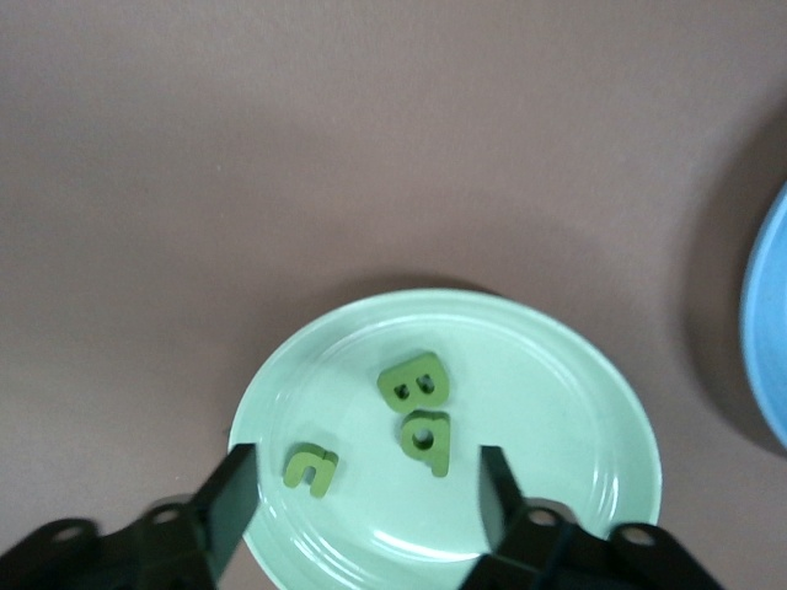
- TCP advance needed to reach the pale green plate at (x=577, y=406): 0.057 meters
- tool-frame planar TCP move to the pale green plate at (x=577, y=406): 0.094 meters to the right and 0.008 meters up
